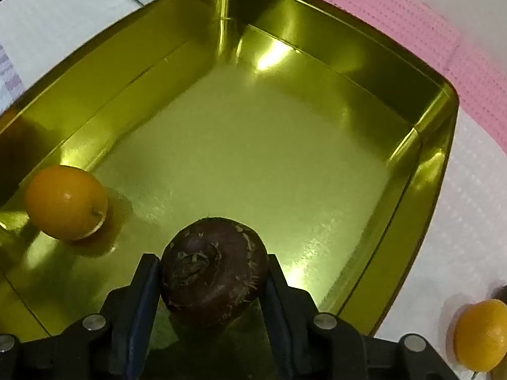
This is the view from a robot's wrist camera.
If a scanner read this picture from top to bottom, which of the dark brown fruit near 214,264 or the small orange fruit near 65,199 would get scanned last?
The dark brown fruit.
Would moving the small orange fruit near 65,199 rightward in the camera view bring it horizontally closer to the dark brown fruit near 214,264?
Yes.
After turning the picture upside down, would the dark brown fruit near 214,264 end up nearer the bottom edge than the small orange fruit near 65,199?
No.
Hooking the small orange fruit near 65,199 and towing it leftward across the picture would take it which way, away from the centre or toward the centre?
Away from the centre.
